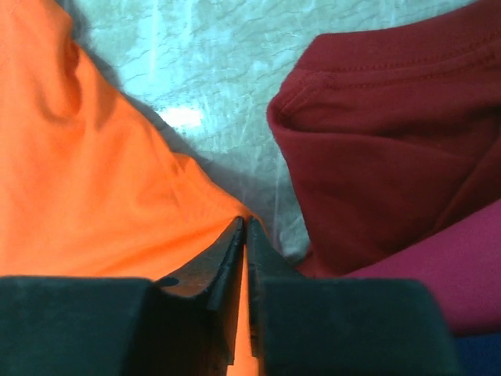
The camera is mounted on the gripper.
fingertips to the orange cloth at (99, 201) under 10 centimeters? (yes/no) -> Yes.
